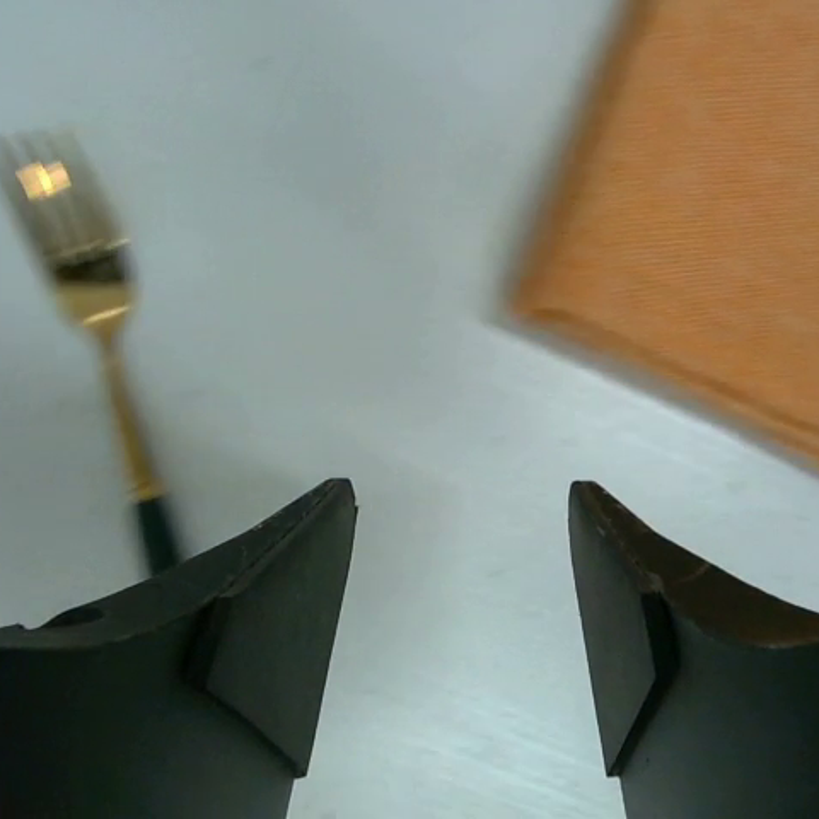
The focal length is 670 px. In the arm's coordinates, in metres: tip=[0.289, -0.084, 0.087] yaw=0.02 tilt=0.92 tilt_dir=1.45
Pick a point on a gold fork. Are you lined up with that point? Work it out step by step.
Gold fork: pixel (46, 180)
Spot straight below the gripper: (438, 472)
Error right in the image ≈ -0.118 m
Error up in the image ≈ 0.090 m
Image right, in the arm's axes = (cos(yaw), sin(yaw)) = (cos(0.02), sin(0.02)) = (1.000, 0.020)
Image up, in the arm's axes = (-sin(yaw), cos(yaw)) = (-0.020, 1.000)
Move = error right * image right + error up * image up = -0.118 * (1.000, 0.020) + 0.090 * (-0.020, 1.000) = (-0.120, 0.088) m
Goal = tip + move = (0.289, -0.084) + (-0.120, 0.088) = (0.169, 0.004) m
Distance to move = sqrt((-0.120)^2 + 0.088^2) = 0.149 m
Lined up (within 0.02 m)? 0.149 >= 0.02, so no
